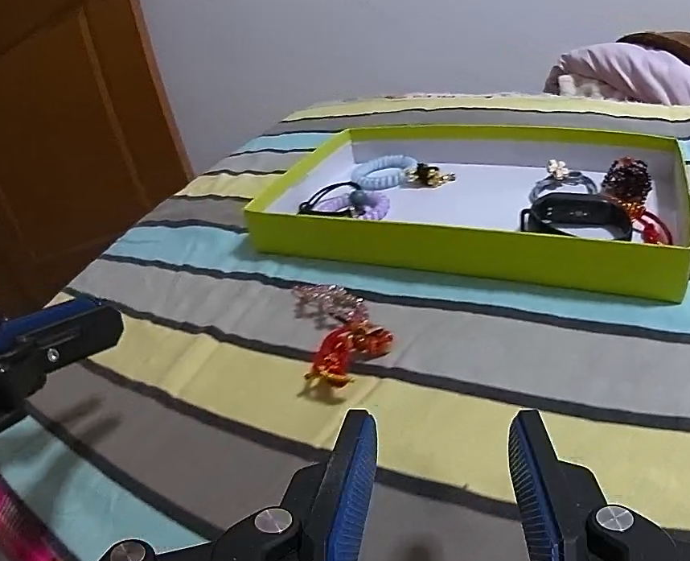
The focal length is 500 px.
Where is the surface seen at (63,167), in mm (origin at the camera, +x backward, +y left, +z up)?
(-1173, 782, 305)

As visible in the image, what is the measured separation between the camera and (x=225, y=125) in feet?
4.750

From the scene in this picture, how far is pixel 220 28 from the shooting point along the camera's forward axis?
127.8 centimetres

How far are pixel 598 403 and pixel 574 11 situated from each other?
144.5 cm

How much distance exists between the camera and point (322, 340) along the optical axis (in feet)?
0.855

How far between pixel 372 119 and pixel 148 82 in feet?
2.424

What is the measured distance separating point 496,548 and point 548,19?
1480 mm

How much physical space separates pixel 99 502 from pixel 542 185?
1.090ft

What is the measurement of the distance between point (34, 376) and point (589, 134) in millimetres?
369

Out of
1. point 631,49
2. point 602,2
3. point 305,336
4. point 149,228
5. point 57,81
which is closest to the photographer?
point 305,336

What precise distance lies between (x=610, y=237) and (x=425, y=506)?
196mm

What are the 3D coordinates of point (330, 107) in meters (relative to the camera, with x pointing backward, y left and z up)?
(-0.624, 0.025, 0.226)

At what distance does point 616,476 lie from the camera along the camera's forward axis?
0.502 ft

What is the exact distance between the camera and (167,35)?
1.284 metres

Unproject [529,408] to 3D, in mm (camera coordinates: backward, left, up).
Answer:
(-191, -76, -53)

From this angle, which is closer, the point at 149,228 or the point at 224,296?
the point at 224,296

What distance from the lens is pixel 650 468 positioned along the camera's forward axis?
0.150m

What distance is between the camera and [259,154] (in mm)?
533

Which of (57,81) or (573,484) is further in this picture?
(57,81)

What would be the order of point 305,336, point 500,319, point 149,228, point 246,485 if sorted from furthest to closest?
point 149,228, point 305,336, point 500,319, point 246,485

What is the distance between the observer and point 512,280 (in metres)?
0.256

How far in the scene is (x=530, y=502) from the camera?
0.277ft

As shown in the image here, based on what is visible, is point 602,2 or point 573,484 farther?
point 602,2
